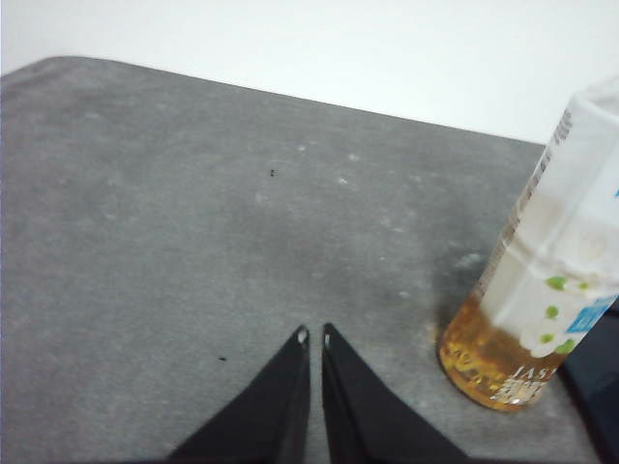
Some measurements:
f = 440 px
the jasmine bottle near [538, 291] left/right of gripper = right
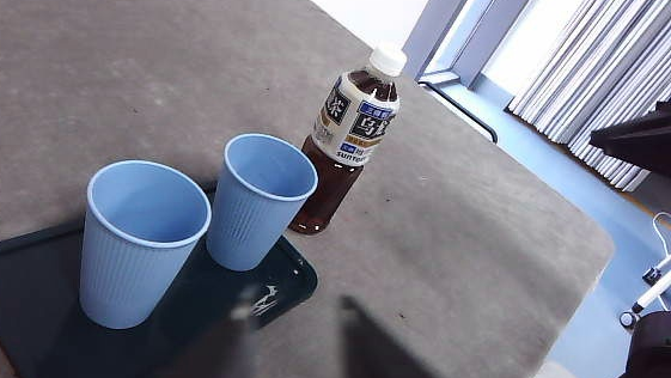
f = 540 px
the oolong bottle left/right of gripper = right
